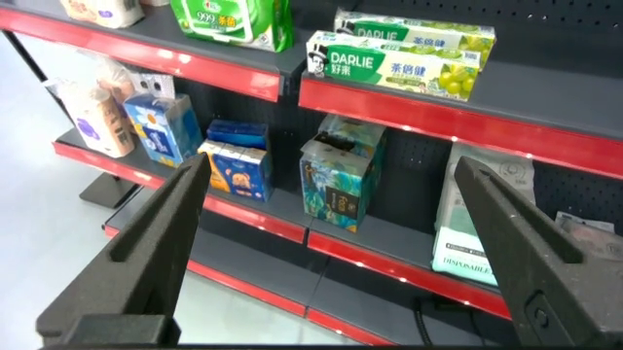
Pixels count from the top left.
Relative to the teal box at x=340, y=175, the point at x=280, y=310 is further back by 430 millimeters.
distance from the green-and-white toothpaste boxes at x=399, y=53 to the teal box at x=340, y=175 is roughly 250 millimeters
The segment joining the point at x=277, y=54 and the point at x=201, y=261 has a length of 690 millimeters.
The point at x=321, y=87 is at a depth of 429 millimeters.
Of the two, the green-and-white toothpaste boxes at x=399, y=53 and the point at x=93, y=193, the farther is the point at x=93, y=193.
